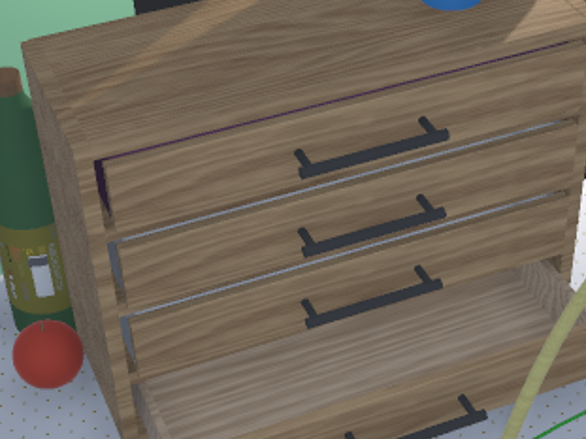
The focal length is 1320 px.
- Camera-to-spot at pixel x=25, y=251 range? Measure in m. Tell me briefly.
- About 1.36 metres.
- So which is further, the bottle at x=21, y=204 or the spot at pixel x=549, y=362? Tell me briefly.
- I'd go with the bottle at x=21, y=204.
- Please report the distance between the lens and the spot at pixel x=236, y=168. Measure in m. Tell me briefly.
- Maybe 1.14 metres.
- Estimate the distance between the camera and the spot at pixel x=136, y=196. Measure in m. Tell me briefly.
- The spot at pixel x=136, y=196 sits about 1.12 metres away.
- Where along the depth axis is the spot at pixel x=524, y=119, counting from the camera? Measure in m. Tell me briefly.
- Looks like 1.24 metres.
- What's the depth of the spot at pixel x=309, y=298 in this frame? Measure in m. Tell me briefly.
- 1.27 metres, roughly.
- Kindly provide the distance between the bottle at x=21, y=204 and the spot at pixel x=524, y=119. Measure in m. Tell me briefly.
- ~0.50 metres
